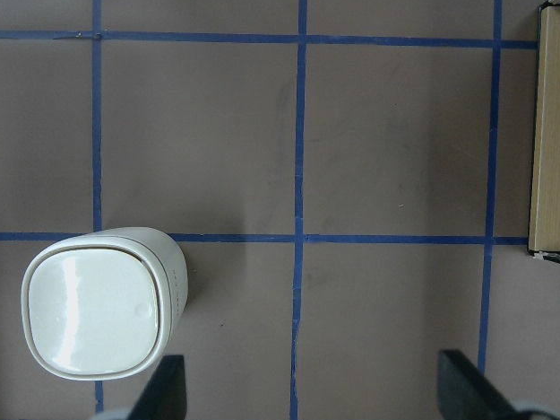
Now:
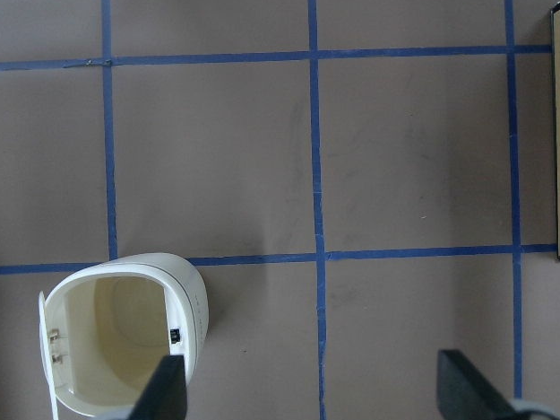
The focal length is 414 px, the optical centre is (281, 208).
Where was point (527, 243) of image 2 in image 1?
[499, 235]
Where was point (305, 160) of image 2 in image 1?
[288, 143]
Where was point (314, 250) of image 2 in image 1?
[292, 232]
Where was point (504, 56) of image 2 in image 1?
[490, 50]
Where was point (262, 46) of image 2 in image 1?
[252, 27]
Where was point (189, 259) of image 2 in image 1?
[171, 235]
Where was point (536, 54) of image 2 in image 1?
[521, 50]
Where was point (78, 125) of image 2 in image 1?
[66, 97]
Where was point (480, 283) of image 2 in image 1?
[452, 271]
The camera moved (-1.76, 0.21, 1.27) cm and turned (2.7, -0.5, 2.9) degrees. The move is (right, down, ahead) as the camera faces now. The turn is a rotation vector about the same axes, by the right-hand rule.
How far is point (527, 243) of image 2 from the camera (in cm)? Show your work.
In image 1: (499, 235)
Lens distortion: small
With the camera's turn undone = (499, 235) rotated by (-2.7, 0.5, -2.9) degrees = (506, 244)
Shift in x = 506 − 527 = -21 px
Pixels from centre = 506 − 281 = 225 px
Depth = (focal length × move right − pixels from centre × move ahead) ÷ shift = (414 × (-1.76) − 225 × 1.27) ÷ (-21) = (-728.64 − 285.75) ÷ (-21) = -1014.39 ÷ (-21) = 48.3 cm
